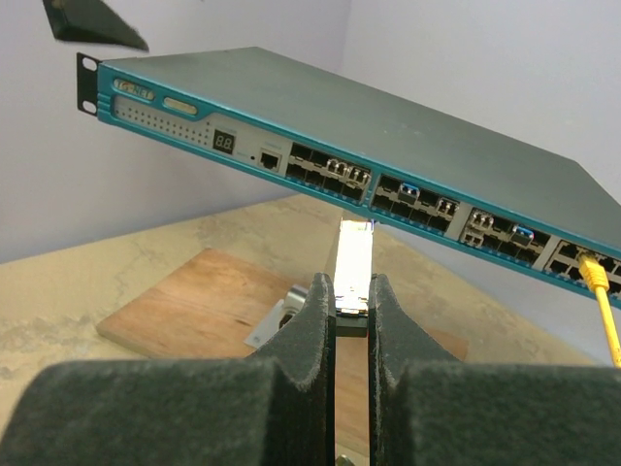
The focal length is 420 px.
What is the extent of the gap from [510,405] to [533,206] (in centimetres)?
30.3

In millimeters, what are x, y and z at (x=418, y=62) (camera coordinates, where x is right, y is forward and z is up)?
(196, 744, 307)

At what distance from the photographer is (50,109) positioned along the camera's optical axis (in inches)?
24.50

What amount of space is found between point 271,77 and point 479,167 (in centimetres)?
22.1

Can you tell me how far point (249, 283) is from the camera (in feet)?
2.119

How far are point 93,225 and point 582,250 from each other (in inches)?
28.28

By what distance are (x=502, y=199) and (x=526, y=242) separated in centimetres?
3.7

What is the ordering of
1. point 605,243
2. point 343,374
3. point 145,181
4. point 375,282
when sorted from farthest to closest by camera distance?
point 145,181 > point 343,374 > point 605,243 > point 375,282

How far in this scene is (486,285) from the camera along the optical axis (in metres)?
0.707

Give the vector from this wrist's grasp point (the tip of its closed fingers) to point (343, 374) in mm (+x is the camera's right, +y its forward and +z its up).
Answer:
(25, 361, -143)

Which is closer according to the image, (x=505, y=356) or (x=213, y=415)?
(x=213, y=415)

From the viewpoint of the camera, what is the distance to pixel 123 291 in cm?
62.1

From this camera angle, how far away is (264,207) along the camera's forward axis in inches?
34.86

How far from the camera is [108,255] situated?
0.691 metres

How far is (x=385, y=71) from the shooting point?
80.8cm

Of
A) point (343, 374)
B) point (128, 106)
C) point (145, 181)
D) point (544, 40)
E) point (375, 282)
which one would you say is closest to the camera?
point (375, 282)

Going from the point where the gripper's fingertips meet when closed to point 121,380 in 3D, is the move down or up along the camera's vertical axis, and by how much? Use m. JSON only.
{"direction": "up", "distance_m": 0.016}

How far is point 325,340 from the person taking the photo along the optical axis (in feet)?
0.312

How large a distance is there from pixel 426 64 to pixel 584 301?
476 millimetres

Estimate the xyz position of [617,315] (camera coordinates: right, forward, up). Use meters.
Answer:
(0.453, 0.569, -0.121)

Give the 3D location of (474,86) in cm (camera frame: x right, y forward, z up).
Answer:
(27.2, 67.1, 24.1)

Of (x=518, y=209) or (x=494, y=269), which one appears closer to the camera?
(x=518, y=209)

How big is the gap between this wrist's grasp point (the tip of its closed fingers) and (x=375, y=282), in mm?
15

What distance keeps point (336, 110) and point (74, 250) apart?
519 millimetres

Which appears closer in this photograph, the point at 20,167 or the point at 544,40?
the point at 544,40

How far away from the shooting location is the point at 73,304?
591mm

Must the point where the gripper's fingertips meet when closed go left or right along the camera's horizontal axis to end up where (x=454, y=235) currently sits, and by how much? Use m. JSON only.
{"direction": "right", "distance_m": 0.088}
